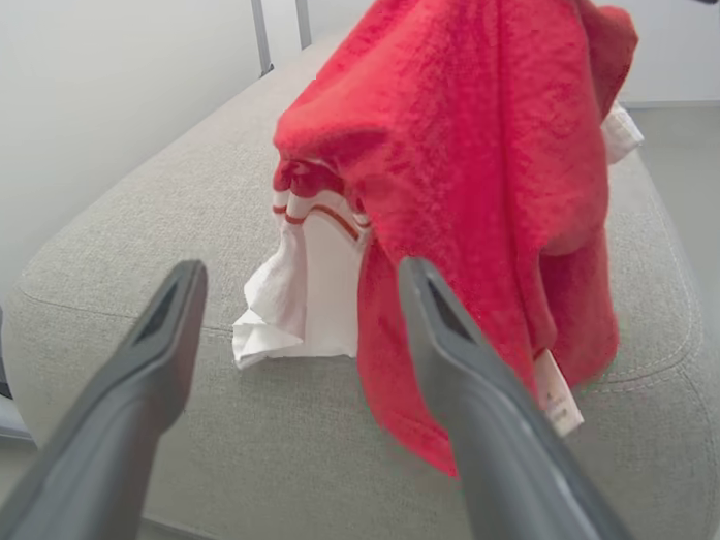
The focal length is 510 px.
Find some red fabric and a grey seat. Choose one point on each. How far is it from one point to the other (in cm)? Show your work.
Red fabric: pixel (442, 122), depth ≈ 17.4 cm
Grey seat: pixel (286, 481), depth ≈ 34.4 cm
Offset in the image plane ≈ 21.8 cm
Depth offset = 34.4 - 17.4 = 17.0 cm
Total distance = √(offset in the image plane² + depth offset²) = √(21.8² + 17.0²) = 27.6 cm
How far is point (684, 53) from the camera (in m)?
1.249
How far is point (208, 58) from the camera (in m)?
1.173
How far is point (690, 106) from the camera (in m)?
1.373
